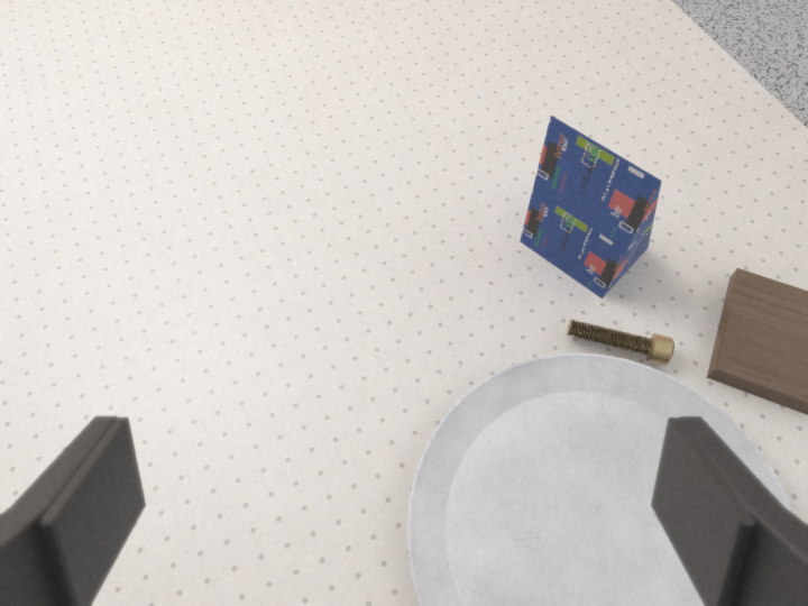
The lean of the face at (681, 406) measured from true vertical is 61°.
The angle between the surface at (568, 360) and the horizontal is 33°.
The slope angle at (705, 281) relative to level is 0°.
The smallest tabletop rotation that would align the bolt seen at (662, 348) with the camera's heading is 72°.
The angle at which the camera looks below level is 60°.
